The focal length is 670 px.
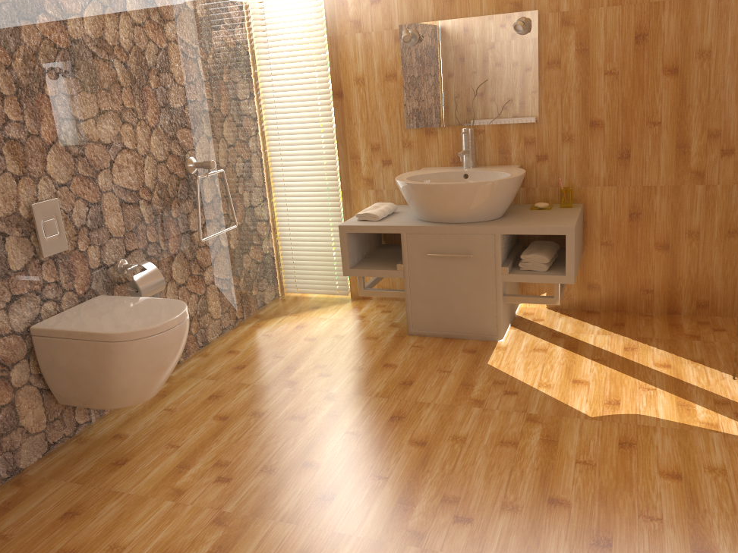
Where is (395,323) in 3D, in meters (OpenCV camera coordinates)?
(0.14, 0.25, 3.59)

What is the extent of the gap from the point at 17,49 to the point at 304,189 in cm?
183

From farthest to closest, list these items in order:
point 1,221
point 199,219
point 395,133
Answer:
point 395,133 > point 199,219 > point 1,221

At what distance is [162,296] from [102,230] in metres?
0.48

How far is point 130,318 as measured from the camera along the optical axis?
242 centimetres

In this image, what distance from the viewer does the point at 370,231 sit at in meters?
3.31

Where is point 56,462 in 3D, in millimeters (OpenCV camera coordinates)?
(-1158, 689, 2497)

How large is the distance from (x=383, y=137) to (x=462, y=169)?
50 cm

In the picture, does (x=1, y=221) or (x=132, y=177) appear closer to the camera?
(x=1, y=221)

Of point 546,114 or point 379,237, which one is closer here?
point 546,114

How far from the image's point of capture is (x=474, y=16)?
3.31 m

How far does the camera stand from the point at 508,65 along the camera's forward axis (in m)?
3.32

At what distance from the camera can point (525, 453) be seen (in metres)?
2.31

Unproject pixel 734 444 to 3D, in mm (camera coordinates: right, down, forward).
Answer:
(1225, 565, 2255)

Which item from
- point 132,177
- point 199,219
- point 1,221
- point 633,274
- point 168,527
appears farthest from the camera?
point 633,274

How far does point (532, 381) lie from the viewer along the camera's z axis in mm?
2819

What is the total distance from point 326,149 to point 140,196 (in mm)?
1220

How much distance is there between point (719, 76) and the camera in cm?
302

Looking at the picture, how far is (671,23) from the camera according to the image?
3.02 meters

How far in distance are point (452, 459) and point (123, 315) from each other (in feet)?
4.21

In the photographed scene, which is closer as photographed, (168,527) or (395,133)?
(168,527)

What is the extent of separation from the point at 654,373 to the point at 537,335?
613mm

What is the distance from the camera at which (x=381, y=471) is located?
227 centimetres
